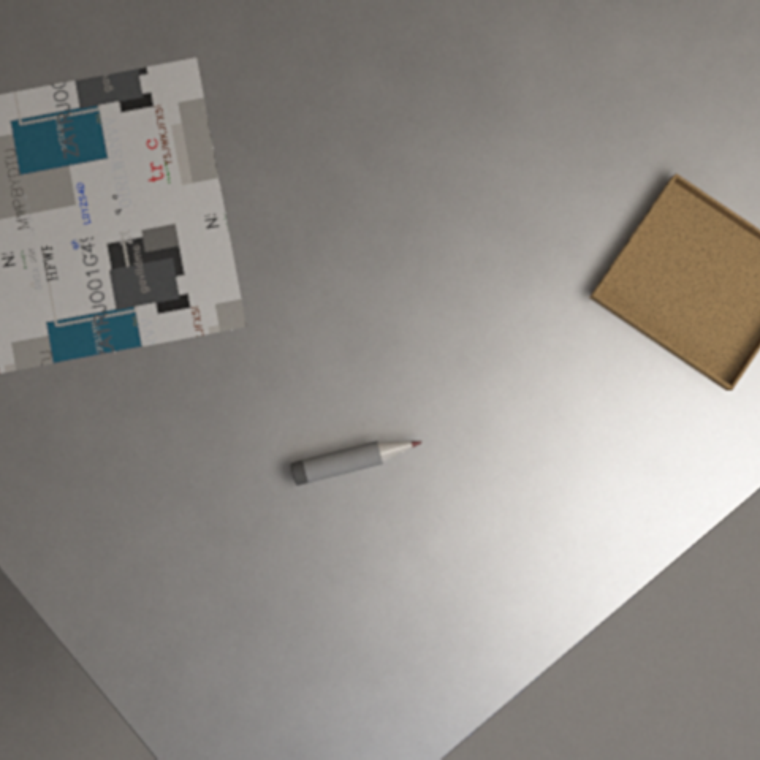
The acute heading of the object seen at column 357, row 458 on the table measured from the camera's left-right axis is 14°.
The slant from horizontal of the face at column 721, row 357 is 0°.
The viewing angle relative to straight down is 2°.
